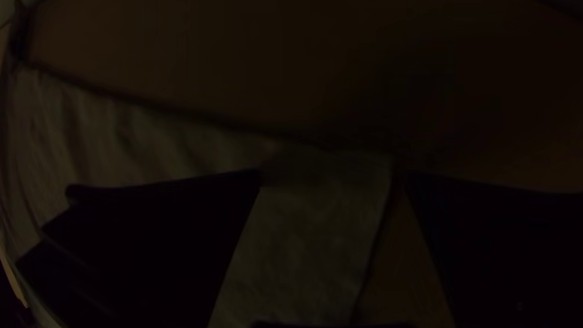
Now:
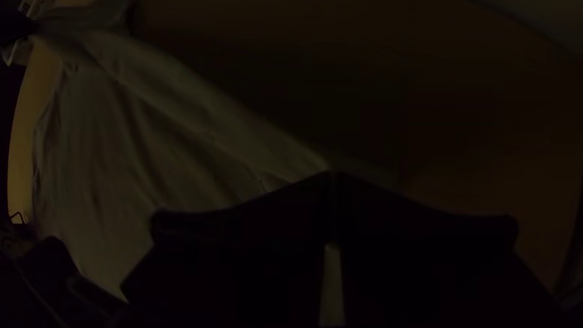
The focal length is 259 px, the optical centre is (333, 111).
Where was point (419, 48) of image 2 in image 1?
[335, 114]
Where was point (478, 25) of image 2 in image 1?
[475, 19]
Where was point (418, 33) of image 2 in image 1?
[332, 72]
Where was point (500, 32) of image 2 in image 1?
[517, 26]
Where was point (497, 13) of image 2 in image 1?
out of view
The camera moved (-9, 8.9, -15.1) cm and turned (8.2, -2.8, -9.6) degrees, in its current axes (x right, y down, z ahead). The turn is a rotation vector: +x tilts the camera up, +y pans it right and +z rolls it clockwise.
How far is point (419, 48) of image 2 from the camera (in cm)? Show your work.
Match in image 1: (335, 114)
Lens distortion: small
Without the rotation = (335, 114) rotated by (-8.2, 2.8, 9.6) degrees = (344, 153)
Disparity in y = 153 − 48 = 105 px
Pixels from centre = 153 − 111 = 42 px
Depth = (focal length × move down − pixels from centre × move ahead) / disparity = (259 × 8.9 − 42 × (-15.1)) / 105 = (2305.1 − (-634.2)) / 105 = 2939.3 / 105 = 28.0 cm
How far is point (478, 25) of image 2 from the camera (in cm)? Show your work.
Match in image 1: (475, 19)
Lens distortion: too large to triangulate
Depth ≈ 28.1 cm
